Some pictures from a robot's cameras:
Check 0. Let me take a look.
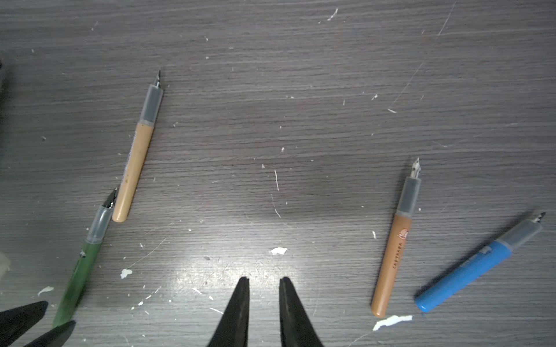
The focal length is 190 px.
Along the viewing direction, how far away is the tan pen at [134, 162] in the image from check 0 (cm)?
16.0 cm
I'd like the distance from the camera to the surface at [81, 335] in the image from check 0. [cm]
17.5 cm
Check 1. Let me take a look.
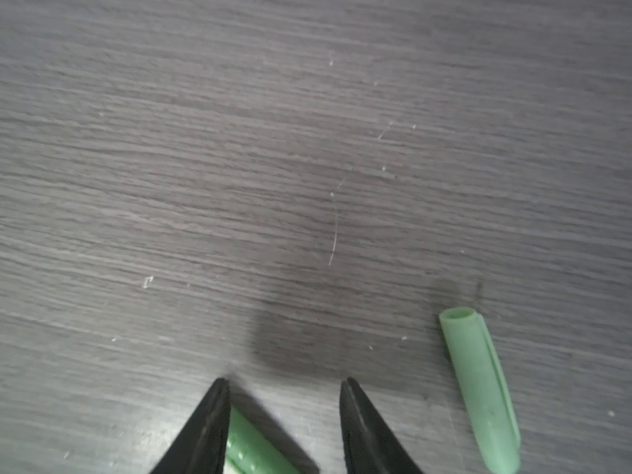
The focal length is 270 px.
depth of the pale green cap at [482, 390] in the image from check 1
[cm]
10.8 cm
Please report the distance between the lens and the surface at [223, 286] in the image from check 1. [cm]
11.1 cm
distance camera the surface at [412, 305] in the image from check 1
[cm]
11.7 cm
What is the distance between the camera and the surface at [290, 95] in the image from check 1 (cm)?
11.7 cm
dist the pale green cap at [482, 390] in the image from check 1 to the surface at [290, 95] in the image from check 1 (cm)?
13.5 cm
